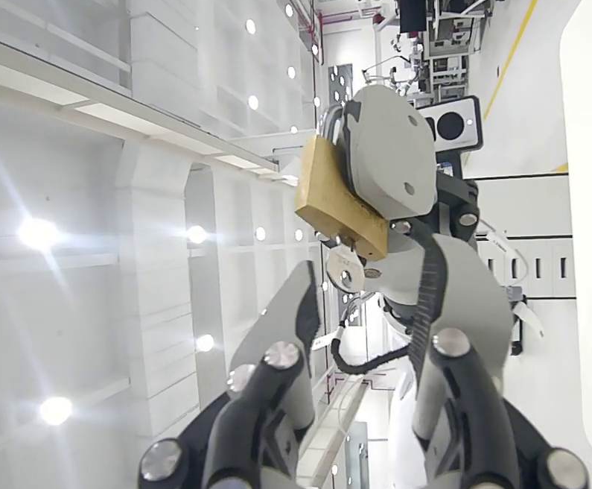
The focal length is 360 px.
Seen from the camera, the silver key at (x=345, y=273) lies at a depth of 0.18 meters.
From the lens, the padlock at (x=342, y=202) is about 0.17 meters away.
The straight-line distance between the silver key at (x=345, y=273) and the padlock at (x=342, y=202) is 0.04 meters.
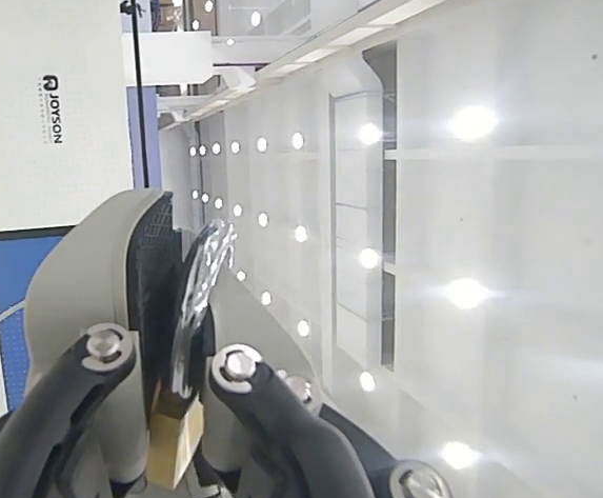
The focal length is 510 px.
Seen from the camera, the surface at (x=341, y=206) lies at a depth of 7.20 meters.
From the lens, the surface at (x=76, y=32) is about 2.76 meters away.
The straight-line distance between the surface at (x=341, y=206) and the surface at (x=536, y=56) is 2.85 meters.
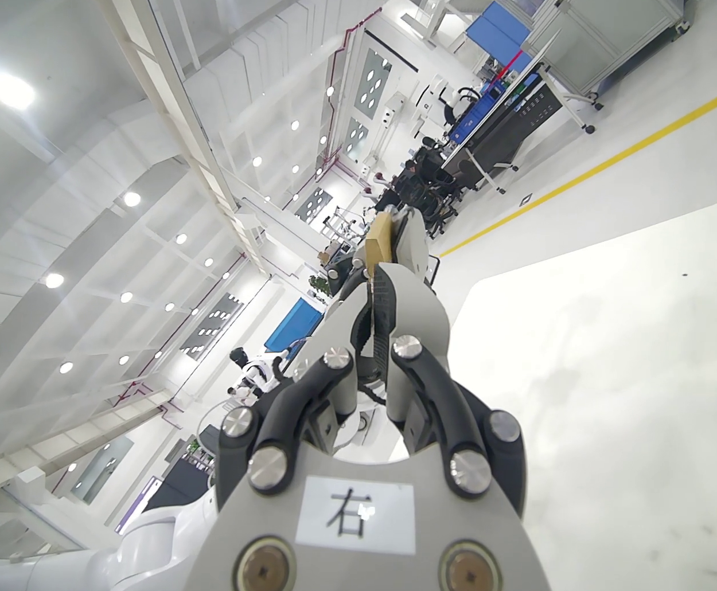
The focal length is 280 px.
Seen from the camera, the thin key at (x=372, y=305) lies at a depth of 0.13 meters.
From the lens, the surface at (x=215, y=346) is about 7.27 meters away.
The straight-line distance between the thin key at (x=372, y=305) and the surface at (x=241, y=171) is 6.96 meters.
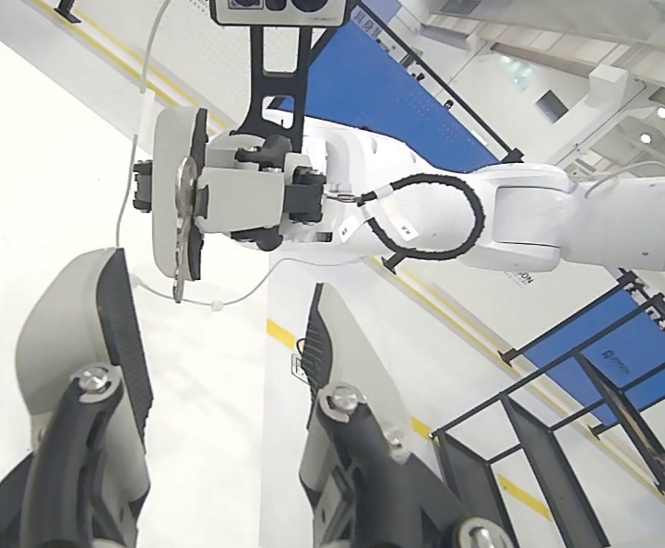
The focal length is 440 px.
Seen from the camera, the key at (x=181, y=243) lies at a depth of 0.14 meters.
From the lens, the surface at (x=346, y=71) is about 2.98 meters away.
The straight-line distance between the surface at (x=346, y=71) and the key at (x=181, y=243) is 3.13 meters.
